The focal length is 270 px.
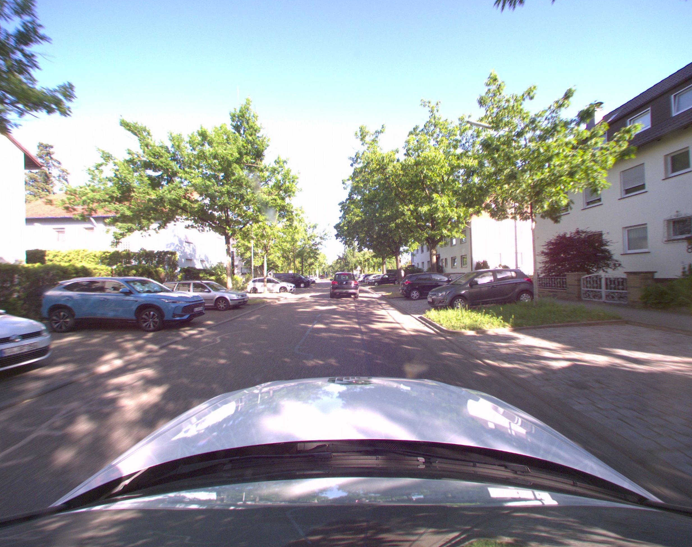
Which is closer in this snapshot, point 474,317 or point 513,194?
point 513,194

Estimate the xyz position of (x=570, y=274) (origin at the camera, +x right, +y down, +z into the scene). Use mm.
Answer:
(8936, 33, 10878)

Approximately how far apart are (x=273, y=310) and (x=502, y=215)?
968 centimetres

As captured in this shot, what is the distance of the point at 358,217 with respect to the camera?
71.4 feet

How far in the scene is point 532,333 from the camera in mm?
6198

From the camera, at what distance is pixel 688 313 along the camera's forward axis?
6.86m

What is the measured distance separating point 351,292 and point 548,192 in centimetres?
1067

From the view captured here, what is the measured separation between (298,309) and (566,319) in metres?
9.11

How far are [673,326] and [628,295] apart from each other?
347cm

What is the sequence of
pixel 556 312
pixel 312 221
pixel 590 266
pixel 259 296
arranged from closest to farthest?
pixel 556 312
pixel 590 266
pixel 259 296
pixel 312 221

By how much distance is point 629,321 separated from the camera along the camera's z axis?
6670 mm

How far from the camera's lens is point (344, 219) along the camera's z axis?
34130 millimetres

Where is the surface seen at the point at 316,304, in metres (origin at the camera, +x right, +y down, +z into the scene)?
(-1.50, 1.55, 13.67)

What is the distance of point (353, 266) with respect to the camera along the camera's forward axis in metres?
79.7

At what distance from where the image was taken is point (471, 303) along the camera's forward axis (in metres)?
10.1

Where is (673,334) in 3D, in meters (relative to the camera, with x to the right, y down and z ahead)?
(6.60, 1.23, 5.49)

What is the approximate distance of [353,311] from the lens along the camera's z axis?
11058mm

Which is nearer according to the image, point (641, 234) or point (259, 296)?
point (641, 234)

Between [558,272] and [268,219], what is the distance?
1955 cm

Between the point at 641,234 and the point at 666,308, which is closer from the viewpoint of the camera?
the point at 666,308

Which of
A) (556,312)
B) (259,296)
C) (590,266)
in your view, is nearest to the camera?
(556,312)

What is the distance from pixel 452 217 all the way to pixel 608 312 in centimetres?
1059

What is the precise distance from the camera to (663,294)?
293 inches
